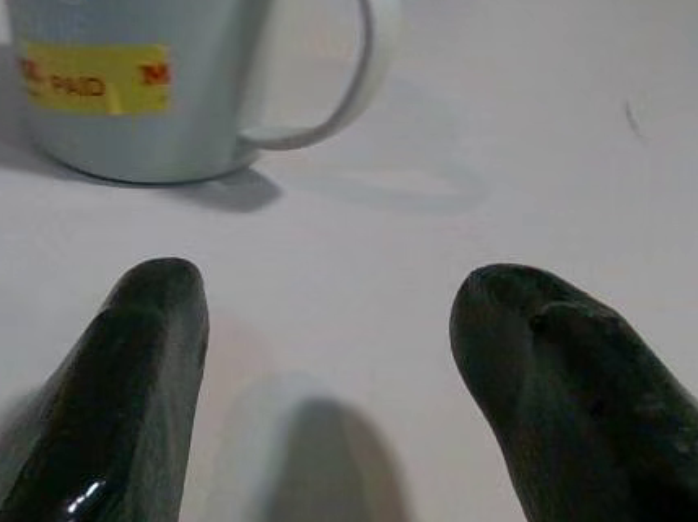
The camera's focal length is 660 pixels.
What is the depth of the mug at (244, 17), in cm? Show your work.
Real size ~ 9.2 cm
Endpoints: (8, 17), (399, 17)
Apparent size = 399 - 8 = 391 px
Distance from the camera = focal length * real size / apparent size = 660 * 9.2 / 391 = 15.5 cm
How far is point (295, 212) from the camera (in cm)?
17.3
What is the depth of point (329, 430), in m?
0.119
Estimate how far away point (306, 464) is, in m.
0.113
